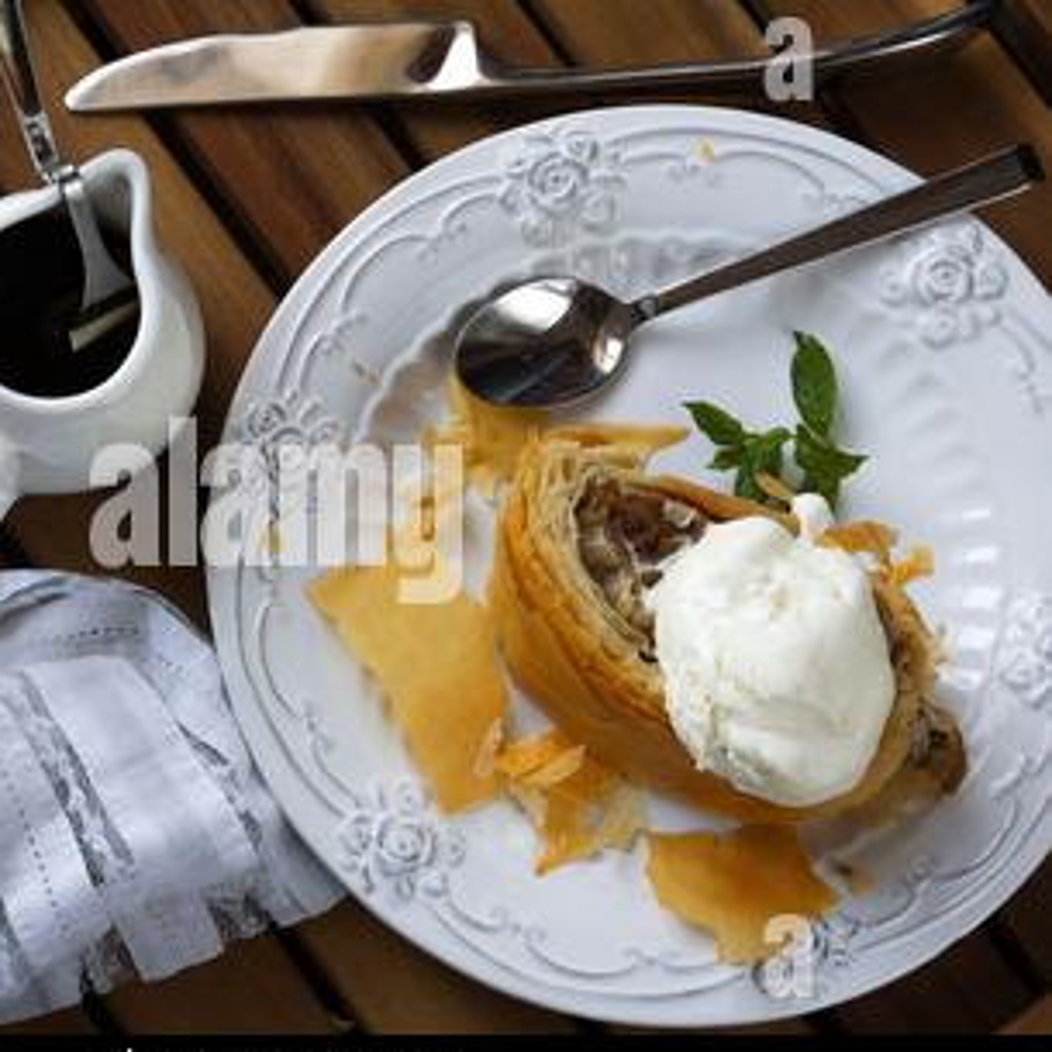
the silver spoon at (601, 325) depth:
71.4 centimeters.
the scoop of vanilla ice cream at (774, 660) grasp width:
6.5 centimeters.
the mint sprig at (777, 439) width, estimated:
4.0 centimeters.
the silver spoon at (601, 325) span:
14.7 centimeters.
